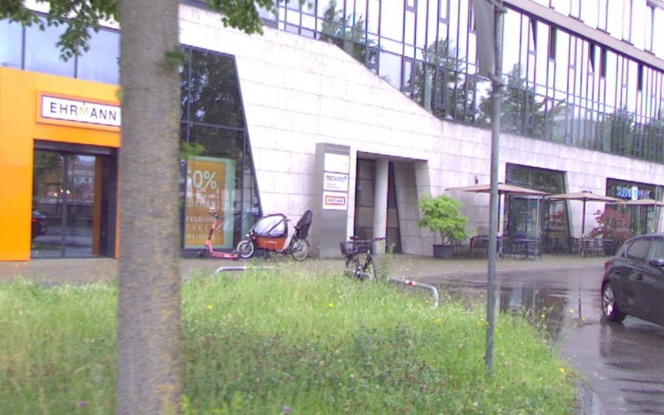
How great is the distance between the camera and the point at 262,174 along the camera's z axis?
21.2 metres

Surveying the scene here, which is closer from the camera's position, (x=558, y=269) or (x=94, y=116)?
(x=94, y=116)

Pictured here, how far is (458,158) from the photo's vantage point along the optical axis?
93.9 feet

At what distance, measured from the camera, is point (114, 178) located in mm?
17627

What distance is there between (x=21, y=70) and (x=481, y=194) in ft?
63.3

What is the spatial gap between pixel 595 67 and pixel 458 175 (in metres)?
13.1

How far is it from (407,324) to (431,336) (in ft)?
1.14

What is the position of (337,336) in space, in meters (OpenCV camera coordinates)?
(0.05, 1.23, 7.31)

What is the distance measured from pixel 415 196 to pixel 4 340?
23.8 metres

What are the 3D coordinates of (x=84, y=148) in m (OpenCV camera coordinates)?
(-5.91, -1.34, 17.03)

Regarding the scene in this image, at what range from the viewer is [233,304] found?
29.1 ft

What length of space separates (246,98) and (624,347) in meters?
13.6

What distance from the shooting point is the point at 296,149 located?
72.8 ft

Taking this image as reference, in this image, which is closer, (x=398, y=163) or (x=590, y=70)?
(x=398, y=163)

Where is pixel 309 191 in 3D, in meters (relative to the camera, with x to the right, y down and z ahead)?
(-0.75, -0.48, 22.63)

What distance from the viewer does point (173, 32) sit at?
3284 millimetres

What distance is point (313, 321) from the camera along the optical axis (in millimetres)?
7589

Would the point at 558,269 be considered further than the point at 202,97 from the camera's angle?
No

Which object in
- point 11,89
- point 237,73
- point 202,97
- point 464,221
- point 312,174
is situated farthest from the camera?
point 202,97

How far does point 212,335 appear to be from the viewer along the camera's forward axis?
21.5 ft

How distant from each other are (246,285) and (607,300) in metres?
6.27

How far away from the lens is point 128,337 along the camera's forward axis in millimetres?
6246

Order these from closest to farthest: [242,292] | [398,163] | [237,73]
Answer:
[242,292]
[237,73]
[398,163]
